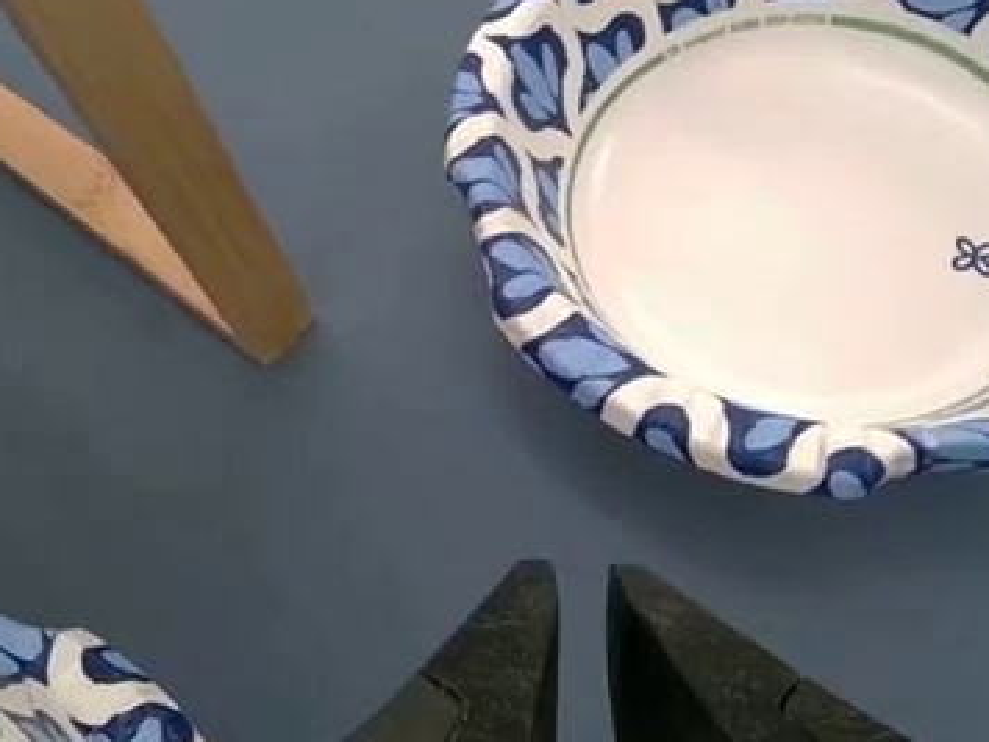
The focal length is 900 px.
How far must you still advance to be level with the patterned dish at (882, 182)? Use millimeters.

157

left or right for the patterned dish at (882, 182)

right

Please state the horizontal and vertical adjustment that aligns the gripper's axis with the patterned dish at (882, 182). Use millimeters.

right by 92 and up by 37

